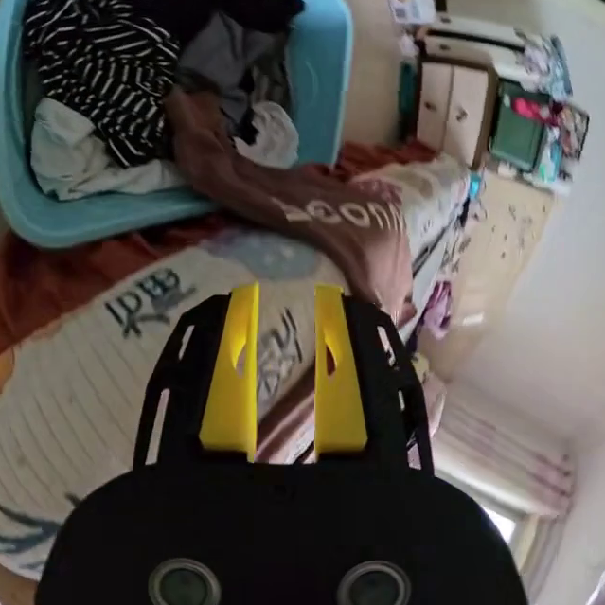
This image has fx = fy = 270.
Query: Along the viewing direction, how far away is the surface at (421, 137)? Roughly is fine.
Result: The depth is 135 centimetres.
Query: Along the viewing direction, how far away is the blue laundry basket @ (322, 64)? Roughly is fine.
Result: The depth is 43 centimetres.
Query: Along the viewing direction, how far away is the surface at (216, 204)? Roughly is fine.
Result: The depth is 37 centimetres.
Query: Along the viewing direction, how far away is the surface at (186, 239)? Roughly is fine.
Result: The depth is 32 centimetres.
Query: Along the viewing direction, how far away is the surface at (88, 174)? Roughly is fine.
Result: The depth is 28 centimetres.
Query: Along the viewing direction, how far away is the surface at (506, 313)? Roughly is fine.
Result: The depth is 206 centimetres.
